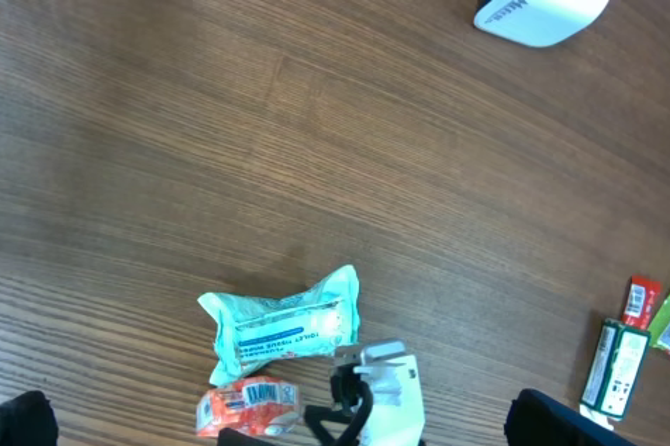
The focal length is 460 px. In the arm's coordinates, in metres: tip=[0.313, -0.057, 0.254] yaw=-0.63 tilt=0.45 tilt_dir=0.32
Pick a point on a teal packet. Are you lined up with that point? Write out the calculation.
Teal packet: at (290, 328)
Where the gripper would land: (189, 264)
Offset right in the picture ~ 0.068 m
Offset up in the picture ~ -0.043 m
Picture right, in the arm's axes = (cos(yaw), sin(yaw)) = (cos(-0.63), sin(-0.63)) = (0.808, -0.589)
Picture up, in the arm's axes = (-sin(yaw), cos(yaw)) = (0.589, 0.808)
Move = offset right * picture right + offset up * picture up = 0.068 * (0.808, -0.589) + (-0.043) * (0.589, 0.808) = (0.030, -0.075) m
New position = tip + move = (0.313, -0.057) + (0.030, -0.075) = (0.343, -0.132) m
Length of the move = sqrt(0.030**2 + (-0.075)**2) = 0.081 m
Lined up (within 0.02 m)? 0.081 >= 0.02, so no
